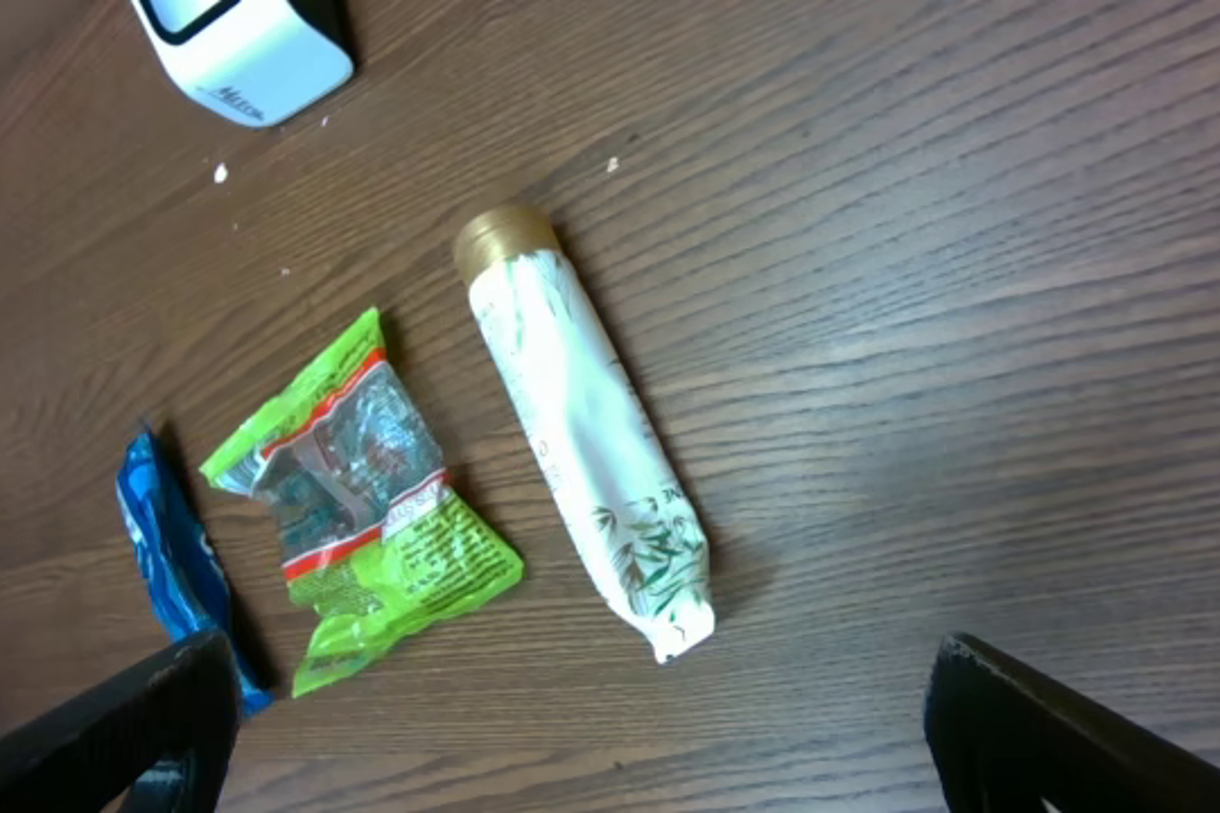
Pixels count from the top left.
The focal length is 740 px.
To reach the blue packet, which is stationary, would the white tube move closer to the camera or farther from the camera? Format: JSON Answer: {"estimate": "farther"}
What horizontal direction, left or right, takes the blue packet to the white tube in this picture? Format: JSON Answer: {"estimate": "right"}
